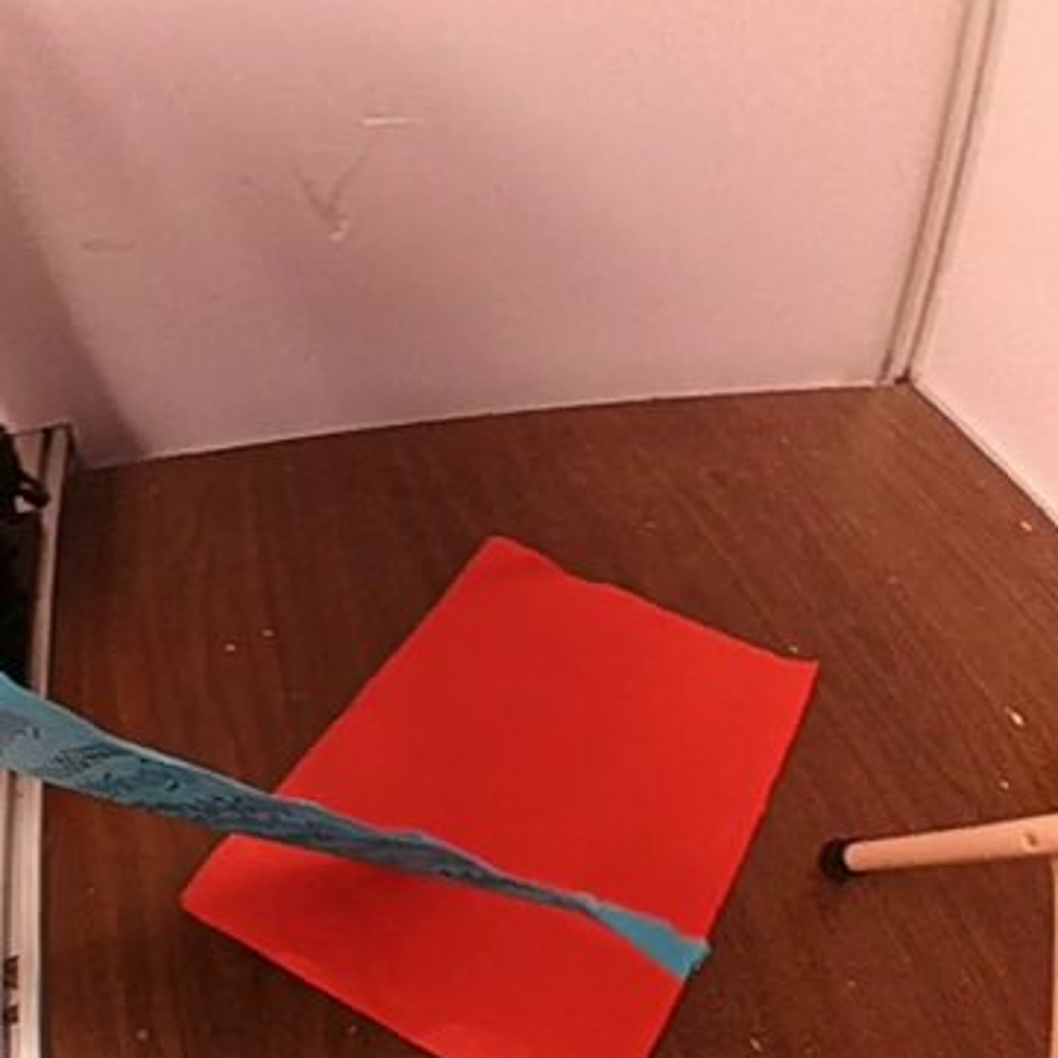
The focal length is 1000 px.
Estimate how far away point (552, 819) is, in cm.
46.0
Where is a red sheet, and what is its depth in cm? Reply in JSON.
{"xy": [531, 810], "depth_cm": 46.3}
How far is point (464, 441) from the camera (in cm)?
68.7
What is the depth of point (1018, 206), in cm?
62.8
